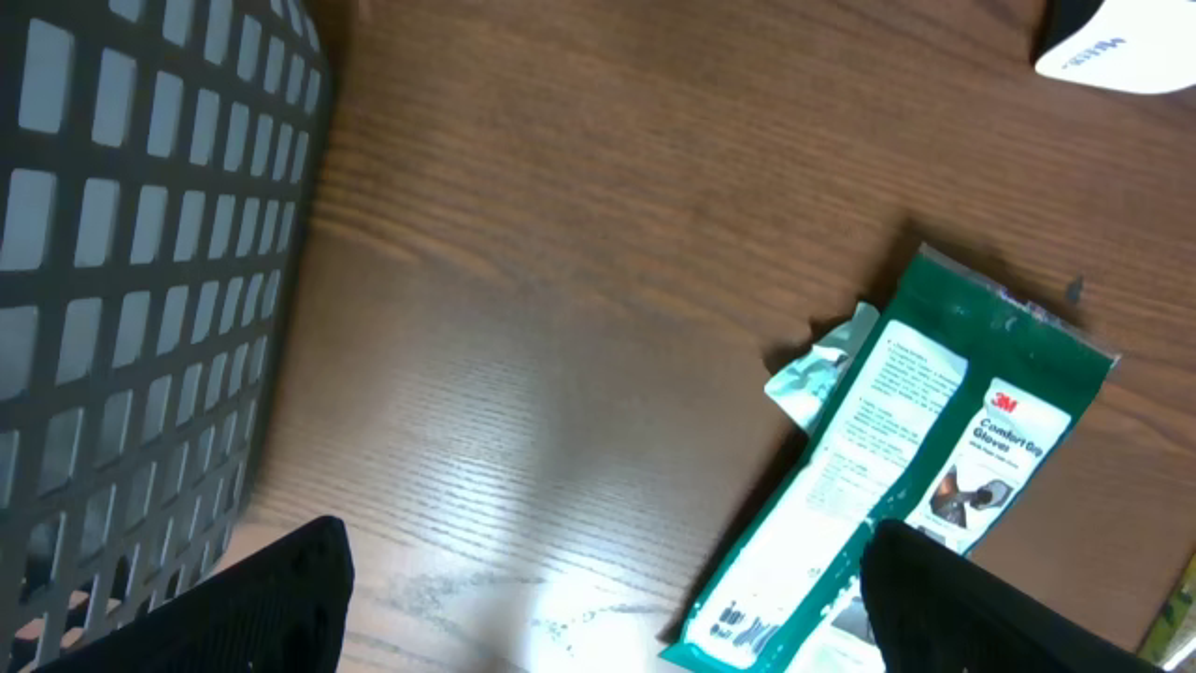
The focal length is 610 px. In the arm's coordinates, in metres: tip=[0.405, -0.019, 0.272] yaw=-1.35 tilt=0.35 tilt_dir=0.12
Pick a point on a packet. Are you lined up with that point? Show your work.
Packet: pixel (968, 386)
Where the gripper would land: (583, 341)
Gap right in the image ≈ 0.216 m
Gap up in the image ≈ -0.019 m
Image right, in the arm's axes = (cos(yaw), sin(yaw)) = (cos(-1.35), sin(-1.35)) = (0.219, -0.976)
Image up, in the arm's axes = (-sin(yaw), cos(yaw)) = (0.976, 0.219)
Move = gap right × image right + gap up × image up = 0.216 × (0.219, -0.976) + (-0.019) × (0.976, 0.219) = (0.029, -0.215) m
New position = tip + move = (0.405, -0.019) + (0.029, -0.215) = (0.434, -0.234) m
Length of the move = √(0.029² + (-0.215)²) = 0.217 m
Lined up (within 0.02 m)? 0.217 ≥ 0.02, so no
